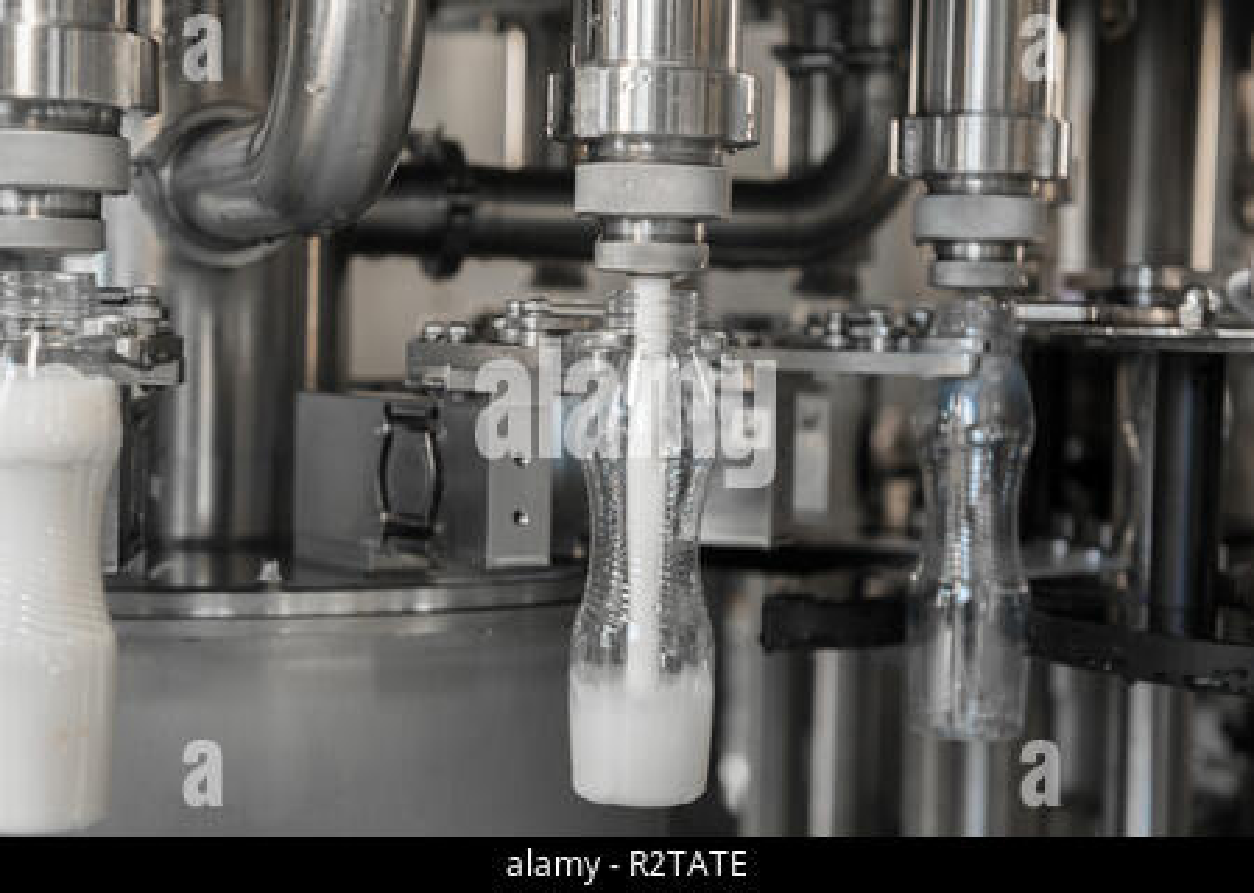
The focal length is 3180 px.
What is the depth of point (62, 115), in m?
1.174
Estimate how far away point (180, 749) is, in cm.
155.1
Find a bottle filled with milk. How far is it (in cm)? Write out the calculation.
Position in the image: (646, 562)
Endpoints: (635, 802), (652, 283)
Size in pixels = √((652 - 635)² + (802 - 283)²) = 519 px
True size ≈ 20.0 cm
Depth = focal length × true size / size in pixels = 3180 × 20.0 / 519 = 122.5 cm
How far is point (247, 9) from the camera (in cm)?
171.7
